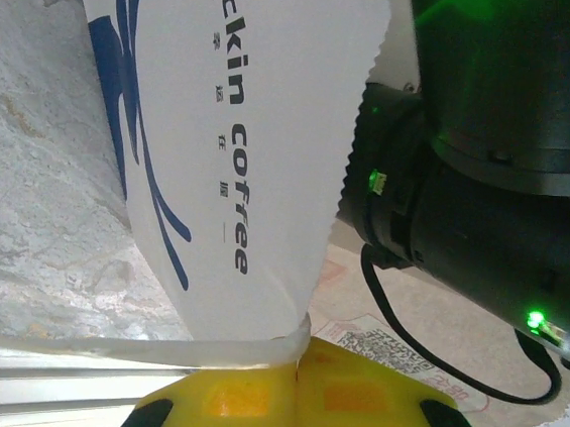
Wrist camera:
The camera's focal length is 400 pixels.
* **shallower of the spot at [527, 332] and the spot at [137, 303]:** the spot at [527, 332]
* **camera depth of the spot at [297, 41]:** 8cm
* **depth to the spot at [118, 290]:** 35cm
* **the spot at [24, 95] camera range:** 27cm
